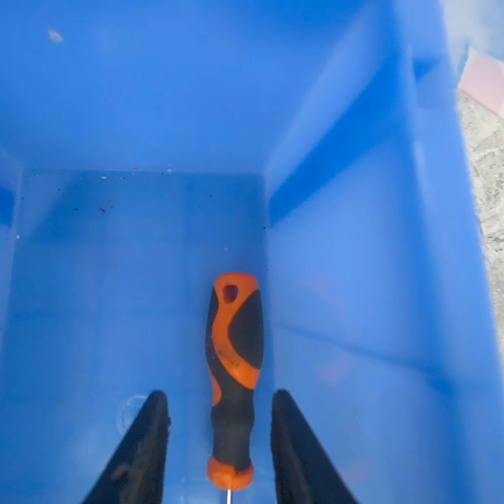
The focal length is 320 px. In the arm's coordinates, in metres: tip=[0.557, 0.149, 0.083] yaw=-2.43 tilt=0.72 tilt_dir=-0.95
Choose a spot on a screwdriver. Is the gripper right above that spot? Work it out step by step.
Screwdriver: pixel (234, 366)
Going straight down, the gripper lands at: (210, 378)
Offset right in the picture ≈ 0.010 m
Offset up in the picture ≈ 0.005 m
Picture right, in the arm's axes = (cos(yaw), sin(yaw)) = (cos(-2.43), sin(-2.43)) = (-0.757, -0.653)
Picture up, in the arm's axes = (-sin(yaw), cos(yaw)) = (0.653, -0.757)
Move = offset right × picture right + offset up × picture up = 0.010 × (-0.757, -0.653) + 0.005 × (0.653, -0.757) = (-0.004, -0.010) m
Target = tip + move = (0.557, 0.149) + (-0.004, -0.010) = (0.553, 0.139) m
Distance to move = √((-0.004)² + (-0.010)²) = 0.011 m
Lined up (within 0.02 m)? 0.011 < 0.02, so yes
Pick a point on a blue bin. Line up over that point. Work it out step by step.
Blue bin: pixel (115, 102)
Going straight down, the gripper lands at: (210, 378)
Offset right in the picture ≈ -0.035 m
Offset up in the picture ≈ 0.091 m
Picture right, in the arm's axes = (cos(yaw), sin(yaw)) = (cos(-2.43), sin(-2.43)) = (-0.757, -0.653)
Picture up, in the arm's axes = (-sin(yaw), cos(yaw)) = (0.653, -0.757)
Move = offset right × picture right + offset up × picture up = -0.035 × (-0.757, -0.653) + 0.091 × (0.653, -0.757) = (0.086, -0.046) m
Target = tip + move = (0.557, 0.149) + (0.086, -0.046) = (0.643, 0.103) m
Distance to move = √(0.086² + (-0.046)²) = 0.098 m
Lined up before the move (within 0.02 m)? 0.098 ≥ 0.02, so no
